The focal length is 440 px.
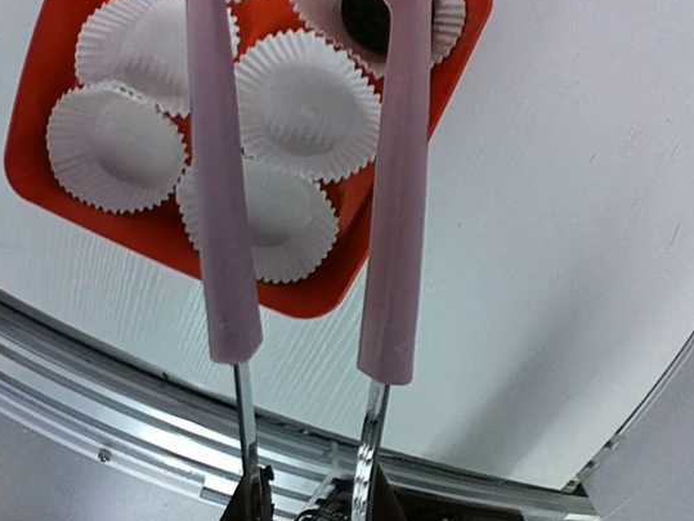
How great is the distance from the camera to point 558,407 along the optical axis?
1.044 ft

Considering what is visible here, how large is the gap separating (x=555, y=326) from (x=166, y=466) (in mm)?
311

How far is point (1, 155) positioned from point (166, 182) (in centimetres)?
12.8

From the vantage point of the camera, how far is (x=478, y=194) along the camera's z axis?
24.8cm

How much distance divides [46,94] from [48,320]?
16.9 cm

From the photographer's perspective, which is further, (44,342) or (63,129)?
(44,342)

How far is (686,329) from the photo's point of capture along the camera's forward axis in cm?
30.0

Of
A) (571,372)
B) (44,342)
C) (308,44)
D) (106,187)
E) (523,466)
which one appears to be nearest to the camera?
(308,44)

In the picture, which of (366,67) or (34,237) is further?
(34,237)

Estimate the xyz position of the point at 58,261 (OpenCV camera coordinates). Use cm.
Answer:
(-18.9, 0.1, 24.9)

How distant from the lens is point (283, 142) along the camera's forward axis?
214mm

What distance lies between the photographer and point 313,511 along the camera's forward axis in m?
0.334

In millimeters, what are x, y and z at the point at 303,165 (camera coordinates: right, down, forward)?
(-21, -47, 212)

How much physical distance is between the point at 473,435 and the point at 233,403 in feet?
0.611

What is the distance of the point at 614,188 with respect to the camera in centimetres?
25.0

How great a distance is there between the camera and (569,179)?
9.71 inches

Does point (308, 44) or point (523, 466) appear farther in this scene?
point (523, 466)

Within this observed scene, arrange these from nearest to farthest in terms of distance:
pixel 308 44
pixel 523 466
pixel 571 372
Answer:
1. pixel 308 44
2. pixel 571 372
3. pixel 523 466

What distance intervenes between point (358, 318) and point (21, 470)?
35.9 cm

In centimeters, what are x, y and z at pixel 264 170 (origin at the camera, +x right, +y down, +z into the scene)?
(-4.0, -4.4, 20.9)

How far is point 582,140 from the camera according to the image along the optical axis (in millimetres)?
237

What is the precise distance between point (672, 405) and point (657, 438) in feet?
0.110

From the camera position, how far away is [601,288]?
278 millimetres
